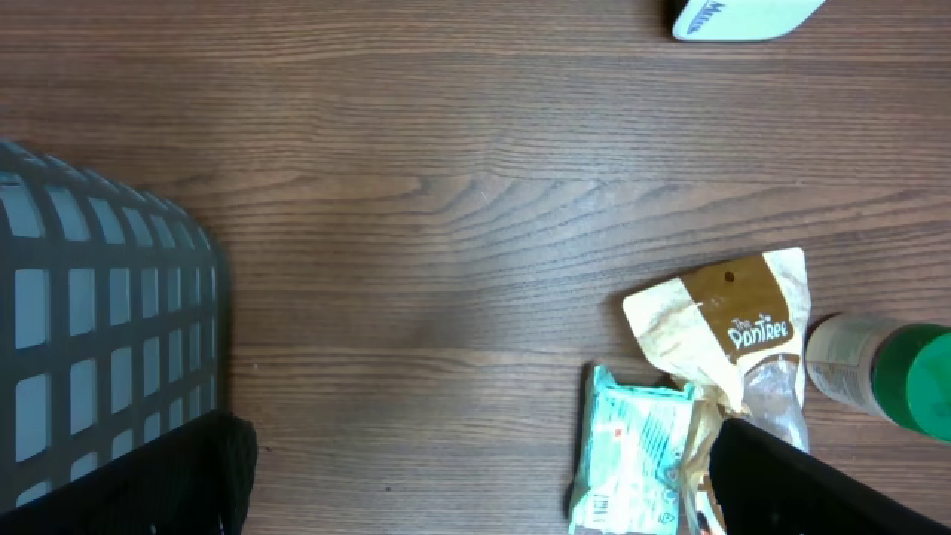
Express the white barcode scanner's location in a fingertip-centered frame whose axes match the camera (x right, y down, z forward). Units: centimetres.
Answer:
(16.9, -19.8, 23.1)
